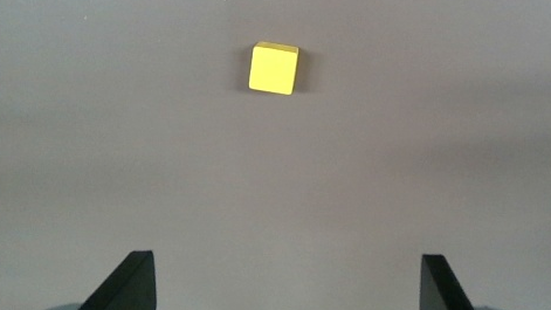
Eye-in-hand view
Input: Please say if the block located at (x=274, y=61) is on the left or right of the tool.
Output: left
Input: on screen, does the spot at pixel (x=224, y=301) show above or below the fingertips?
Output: below
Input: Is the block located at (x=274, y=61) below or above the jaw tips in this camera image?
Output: above
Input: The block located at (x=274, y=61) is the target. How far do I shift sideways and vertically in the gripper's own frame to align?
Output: left 3.9 cm, then up 6.4 cm
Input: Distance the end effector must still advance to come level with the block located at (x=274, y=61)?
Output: about 35.3 cm
